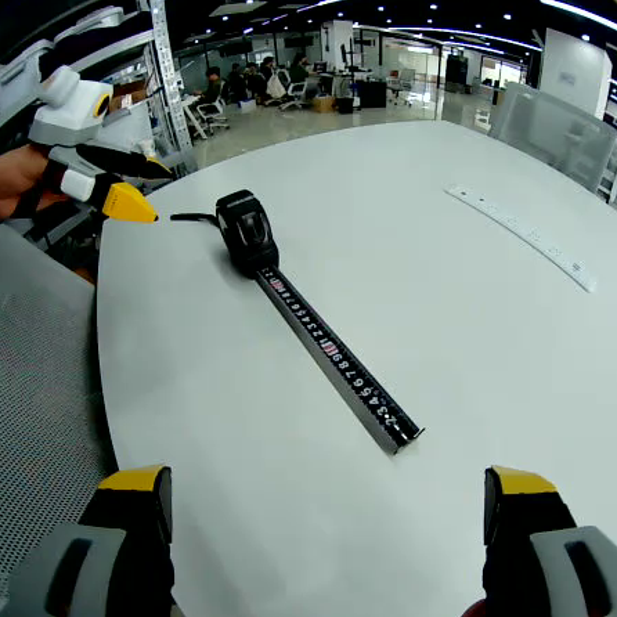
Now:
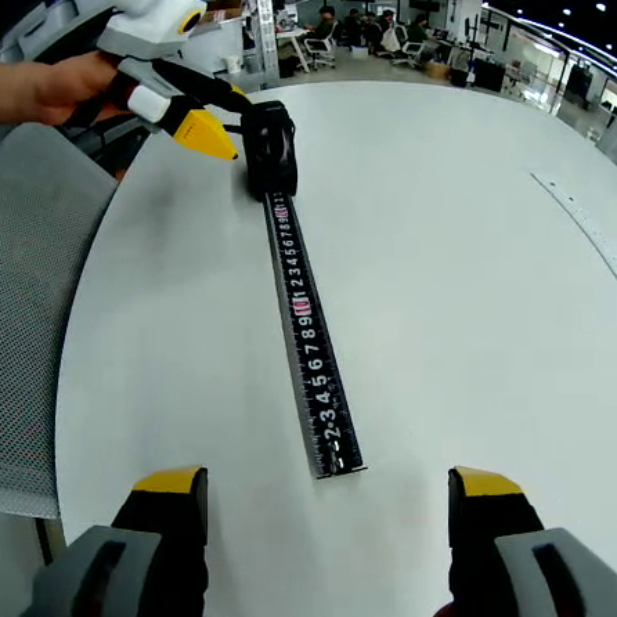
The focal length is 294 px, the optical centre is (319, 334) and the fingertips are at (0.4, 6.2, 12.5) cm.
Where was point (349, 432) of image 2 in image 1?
[401, 414]
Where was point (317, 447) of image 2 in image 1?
[386, 432]
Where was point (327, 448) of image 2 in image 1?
[392, 431]
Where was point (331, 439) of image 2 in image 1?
[391, 424]
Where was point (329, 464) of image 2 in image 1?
[399, 440]
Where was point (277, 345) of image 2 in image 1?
[320, 381]
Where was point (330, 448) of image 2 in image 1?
[394, 430]
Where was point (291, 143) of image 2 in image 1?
[267, 224]
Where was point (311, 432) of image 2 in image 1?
[378, 424]
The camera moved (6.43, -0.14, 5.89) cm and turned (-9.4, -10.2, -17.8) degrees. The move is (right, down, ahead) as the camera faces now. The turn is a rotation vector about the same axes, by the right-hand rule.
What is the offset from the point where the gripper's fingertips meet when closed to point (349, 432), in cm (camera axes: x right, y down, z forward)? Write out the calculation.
Match in image 1: (401, 414)
Lens distortion: small
With the camera's turn undone = (401, 414) rotated by (9.4, 10.2, 17.8) degrees = (433, 397)
Parallax in x = 433 − 349 = 84 px
Pixels from centre = 433 − 319 = 114 px
Depth = (focal length × move right − pixels from centre × move ahead) ÷ parallax = (294 × 6.43 − 114 × 5.89) ÷ 84 = (1890.42 − 671.46) ÷ 84 = 1218.96 ÷ 84 = 14.5 cm
Right of the camera ≈ 1.5 cm
Down from the camera ≈ 5.1 cm
Offset = (right, down, depth) − fingertips = (1.5, 5.1, 14.5) − (0.4, 6.2, 12.5) = (1.1, -1.1, 2.0) cm
If I closed now, would that point be between the fingertips? no
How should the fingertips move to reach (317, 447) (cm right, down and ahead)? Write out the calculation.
Match in image 1: (386, 432)
Lens distortion: small
With the camera's turn undone = (386, 432) rotated by (9.4, 10.2, 17.8) degrees = (412, 408)
Parallax in x = 412 − 317 = 95 px
Pixels from centre = 412 − 319 = 93 px
Depth = (focal length × move right − pixels from centre × move ahead) ÷ parallax = (294 × 6.43 − 93 × 5.89) ÷ 95 = (1890.42 − 547.77) ÷ 95 = 1342.65 ÷ 95 = 14.1 cm
Right of the camera ≈ -0.1 cm
Down from the camera ≈ 5.7 cm
Offset = (right, down, depth) − fingertips = (-0.1, 5.7, 14.1) − (0.4, 6.2, 12.5) = (-0.5, -0.5, 1.6) cm
If I closed now, would that point be between the fingertips? no
